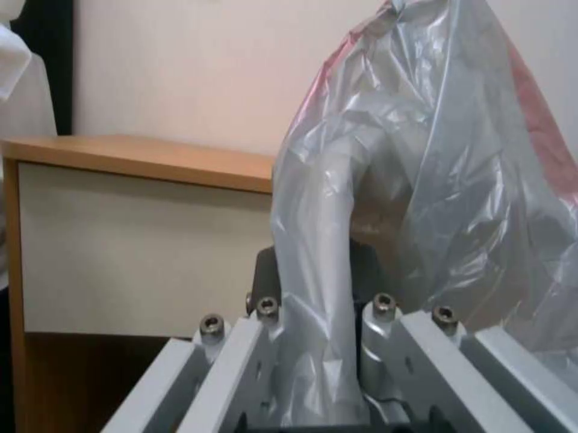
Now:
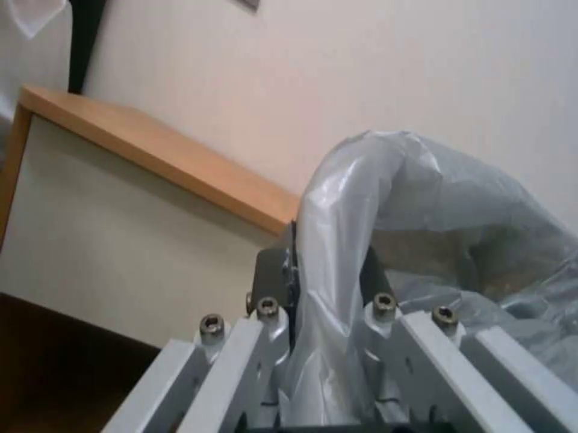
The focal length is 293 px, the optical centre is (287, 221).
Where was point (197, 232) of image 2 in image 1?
[190, 219]
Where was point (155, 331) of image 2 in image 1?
[173, 323]
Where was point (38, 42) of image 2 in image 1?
[15, 100]
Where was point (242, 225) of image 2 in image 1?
[231, 197]
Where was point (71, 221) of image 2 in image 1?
[76, 248]
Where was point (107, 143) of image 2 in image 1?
[90, 165]
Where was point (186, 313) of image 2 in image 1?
[198, 298]
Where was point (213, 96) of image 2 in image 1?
[192, 92]
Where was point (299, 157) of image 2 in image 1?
[288, 120]
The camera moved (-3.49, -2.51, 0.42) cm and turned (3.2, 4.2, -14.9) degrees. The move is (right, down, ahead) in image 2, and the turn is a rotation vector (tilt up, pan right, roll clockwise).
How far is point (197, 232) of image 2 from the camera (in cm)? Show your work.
In image 1: (190, 219)
Lens distortion: small
Without the rotation = (190, 219) rotated by (-3.2, -4.2, 14.9) degrees = (168, 207)
Parallax in x = 168 - 197 = -29 px
Pixels from centre = 168 - 287 = -119 px
Depth = (focal length * move right - pixels from centre * move ahead) / parallax = (293 * (-3.49) - (-119) * 0.42) / (-29) = (-1022.57 - (-49.98)) / (-29) = -972.59 / (-29) = 33.5 cm
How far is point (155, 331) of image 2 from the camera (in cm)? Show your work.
In image 1: (173, 323)
Lens distortion: small, but non-square pixels can throw off triangulation
Estimated depth ≈ 34.6 cm
